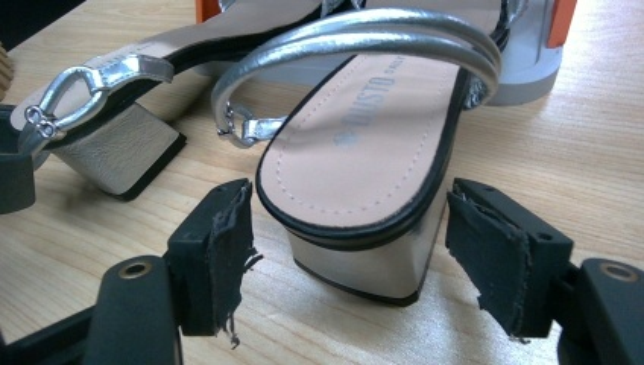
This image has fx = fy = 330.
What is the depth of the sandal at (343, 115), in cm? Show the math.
Actual size: about 5.9 cm
Edges: (228, 71), (448, 155)
Apparent size = sqrt((448 - 228)^2 + (155 - 71)^2) = 235 px
Depth = focal length * actual size / apparent size = 330 * 5.9 / 235 = 8.3 cm
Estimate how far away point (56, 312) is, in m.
0.144
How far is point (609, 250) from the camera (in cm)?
11.0
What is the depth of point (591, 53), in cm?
16.5
